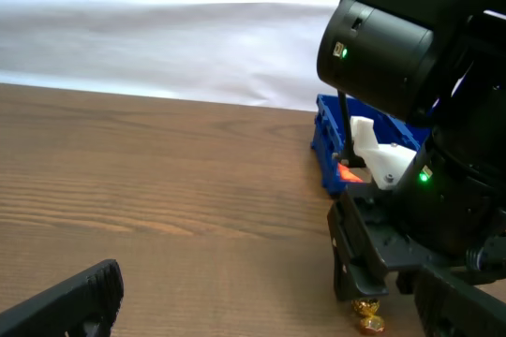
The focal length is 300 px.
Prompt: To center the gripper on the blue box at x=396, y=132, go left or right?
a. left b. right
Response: b

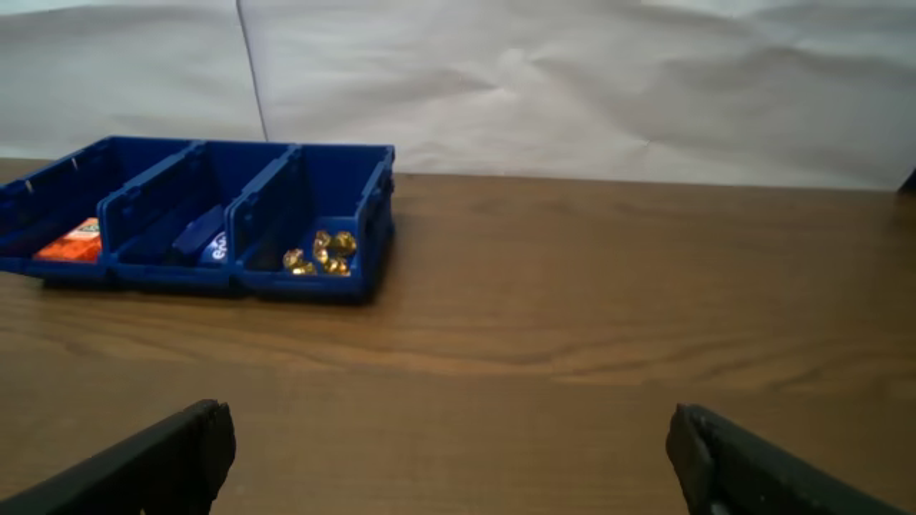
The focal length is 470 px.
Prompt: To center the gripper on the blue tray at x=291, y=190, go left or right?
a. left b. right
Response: a

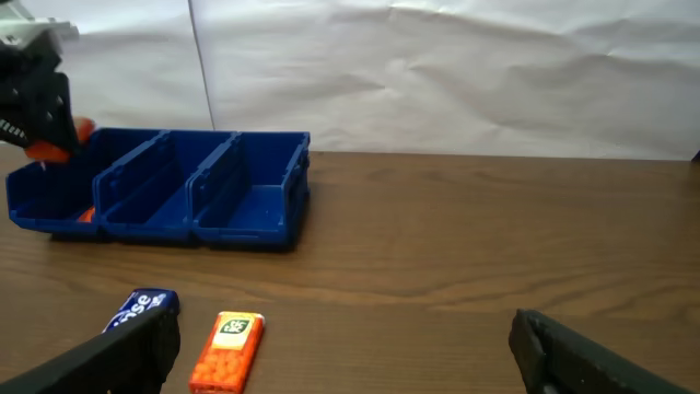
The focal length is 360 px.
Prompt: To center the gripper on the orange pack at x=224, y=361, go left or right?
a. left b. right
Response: a

